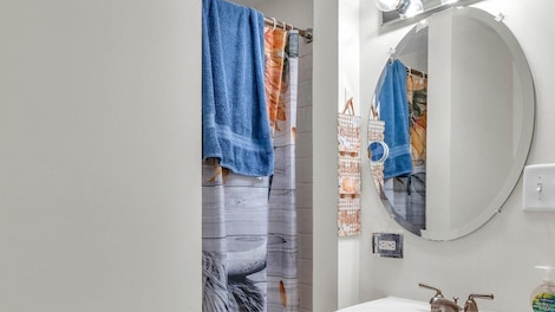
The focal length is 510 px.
Checking: how far is the soap dispenser bottle at (548, 301) from my camera right now in metres? A rough figure will do. Answer in JSON. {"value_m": 1.3}
The blue towel at (233, 88) is how far from the camera in metres? A rough figure will do. Answer in JSON. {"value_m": 1.6}
How far away from the viewer does the white light switch plate at (549, 187) sit in metres? A rough figure will do. Answer in JSON. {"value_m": 1.3}
Please tell me whether the point at (469, 279) or the shower curtain rod at (289, 27) is farther from the camera. Answer in JSON. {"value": "shower curtain rod at (289, 27)"}
how far away is the point at (178, 241) from the camera in this shot
Give it in metres. A rough figure will do. Answer in JSON. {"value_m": 1.2}
Range to the point at (467, 115) in metres? A rough figure will do. Answer in JSON. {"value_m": 1.5}
how far the blue towel at (233, 88) from the white light switch plate at (549, 187)
Give it in metres. A rough figure will do. Answer in JSON. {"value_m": 0.9}
